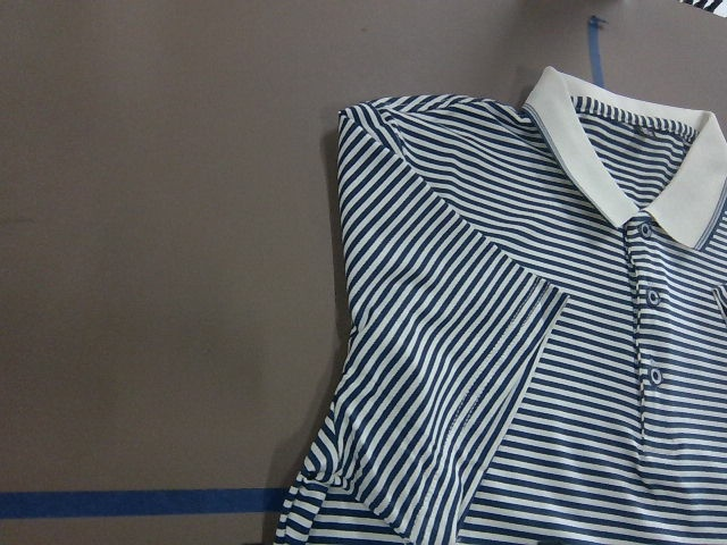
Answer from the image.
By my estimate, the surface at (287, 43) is 318 millimetres from the camera.
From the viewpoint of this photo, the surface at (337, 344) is 272 millimetres away.
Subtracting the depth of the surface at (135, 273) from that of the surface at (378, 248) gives 39 millimetres.
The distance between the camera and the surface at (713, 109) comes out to 440 millimetres.
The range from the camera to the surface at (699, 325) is 356 millimetres.
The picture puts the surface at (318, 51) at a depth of 324 millimetres.
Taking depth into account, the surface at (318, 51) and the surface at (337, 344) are 181 millimetres apart.
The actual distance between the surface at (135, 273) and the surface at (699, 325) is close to 352 millimetres.
